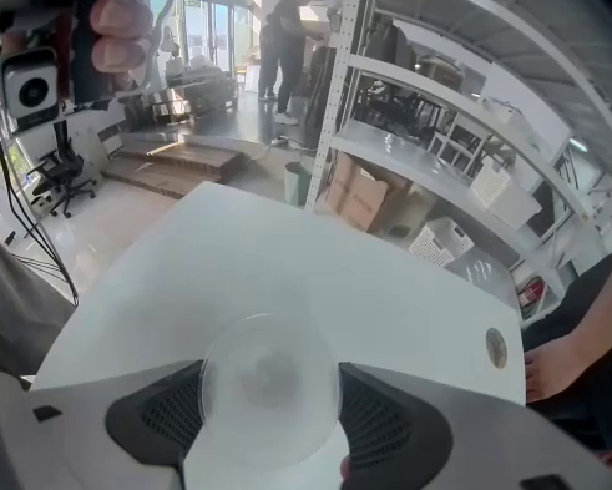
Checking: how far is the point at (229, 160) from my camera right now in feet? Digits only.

5.1

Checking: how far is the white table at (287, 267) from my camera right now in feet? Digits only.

0.7

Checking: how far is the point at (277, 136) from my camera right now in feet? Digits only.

5.7

